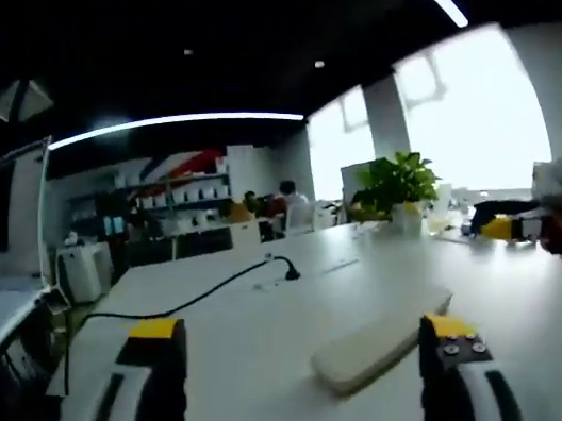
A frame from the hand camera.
**What distance is point 235,178 from the camera at?**
5.04 m

**What distance is point 343,280 from the camera at?**
0.47 m

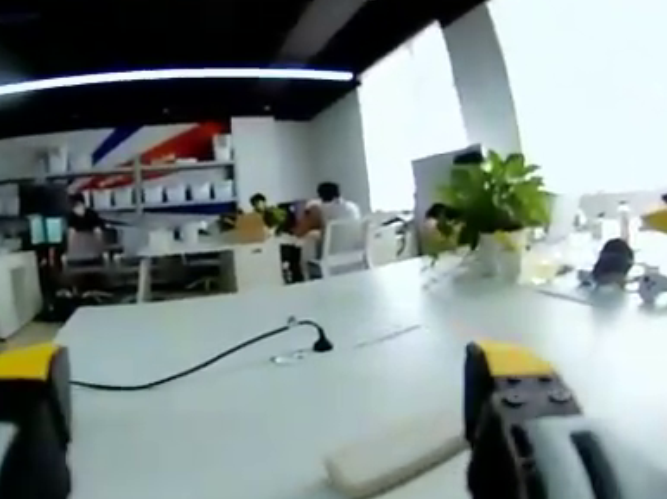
**What distance is point 391,102 from the camera at?**
3.86 m

**What distance is point 9,221 from the camera at?**
3.24 m

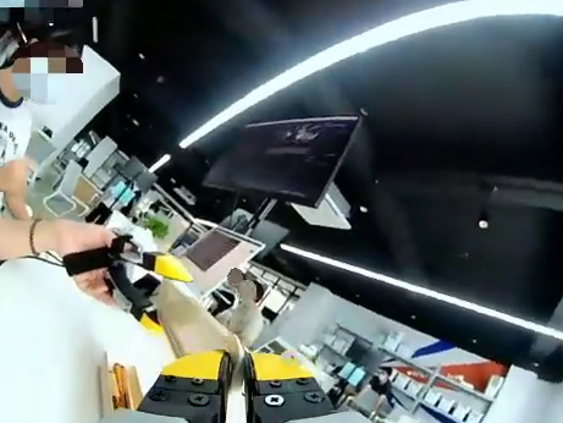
**What distance is point 314,136 from the camera at?**
0.83 m

**What distance is point 320,102 from the camera at?**
2.63 m

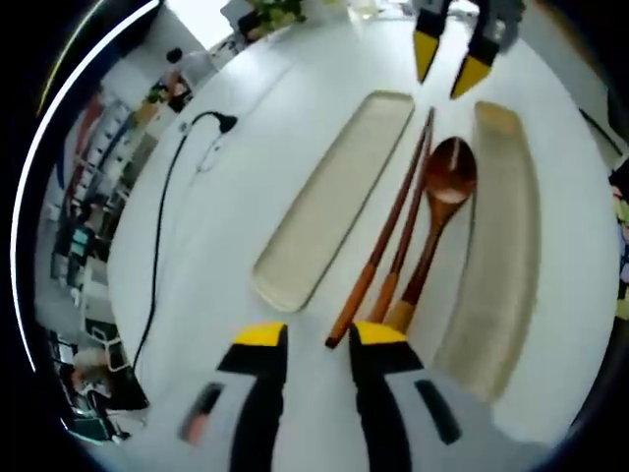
**What distance is point 331,130 from the camera at?**
0.19 m

**What distance is point 253,173 from the camera at?**
0.22 m

